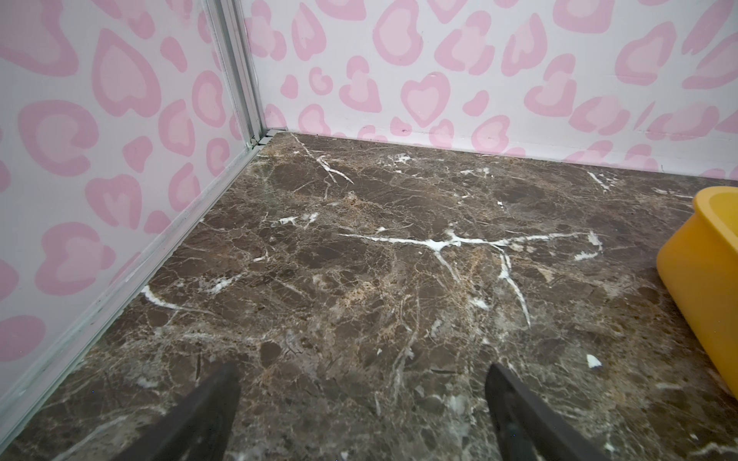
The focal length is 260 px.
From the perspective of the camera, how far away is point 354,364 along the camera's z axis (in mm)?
185

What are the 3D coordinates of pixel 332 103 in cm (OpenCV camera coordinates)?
(-4.9, -19.5, 43.0)

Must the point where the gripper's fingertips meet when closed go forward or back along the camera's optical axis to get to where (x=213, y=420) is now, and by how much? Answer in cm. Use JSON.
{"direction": "back", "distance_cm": 1.7}

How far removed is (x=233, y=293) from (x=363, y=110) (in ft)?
1.088

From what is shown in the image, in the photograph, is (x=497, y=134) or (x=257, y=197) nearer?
(x=257, y=197)

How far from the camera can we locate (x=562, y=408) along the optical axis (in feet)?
0.554

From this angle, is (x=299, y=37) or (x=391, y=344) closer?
(x=391, y=344)

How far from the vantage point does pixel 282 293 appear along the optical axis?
0.224m

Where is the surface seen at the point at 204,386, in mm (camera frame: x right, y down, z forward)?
(-47, 44, 77)

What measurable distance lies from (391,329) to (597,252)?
0.231m

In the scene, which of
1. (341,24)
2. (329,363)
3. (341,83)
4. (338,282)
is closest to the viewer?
(329,363)

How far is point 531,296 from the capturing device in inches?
8.91

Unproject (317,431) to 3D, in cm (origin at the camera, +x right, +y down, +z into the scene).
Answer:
(-2.7, 11.6, 15.9)

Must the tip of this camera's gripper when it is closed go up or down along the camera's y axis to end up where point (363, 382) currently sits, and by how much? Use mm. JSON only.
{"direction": "down", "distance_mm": 48}

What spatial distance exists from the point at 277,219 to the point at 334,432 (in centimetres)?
19.5

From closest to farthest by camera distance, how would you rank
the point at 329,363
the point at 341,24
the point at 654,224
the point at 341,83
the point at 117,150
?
the point at 329,363, the point at 117,150, the point at 654,224, the point at 341,24, the point at 341,83

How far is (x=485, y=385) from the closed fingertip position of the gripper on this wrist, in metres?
0.046

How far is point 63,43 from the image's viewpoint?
0.214 meters

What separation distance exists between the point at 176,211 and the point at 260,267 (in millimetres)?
191

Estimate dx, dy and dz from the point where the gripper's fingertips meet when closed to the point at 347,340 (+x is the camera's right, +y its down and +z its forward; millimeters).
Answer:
(-11, 29, 102)

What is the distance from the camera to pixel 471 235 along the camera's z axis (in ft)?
0.905

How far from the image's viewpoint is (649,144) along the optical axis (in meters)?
0.383

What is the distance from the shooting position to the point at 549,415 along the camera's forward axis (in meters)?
0.069

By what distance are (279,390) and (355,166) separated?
0.270 meters

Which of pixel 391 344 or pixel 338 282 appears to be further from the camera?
pixel 338 282

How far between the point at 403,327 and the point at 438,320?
0.097 ft

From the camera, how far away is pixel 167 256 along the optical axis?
249 millimetres
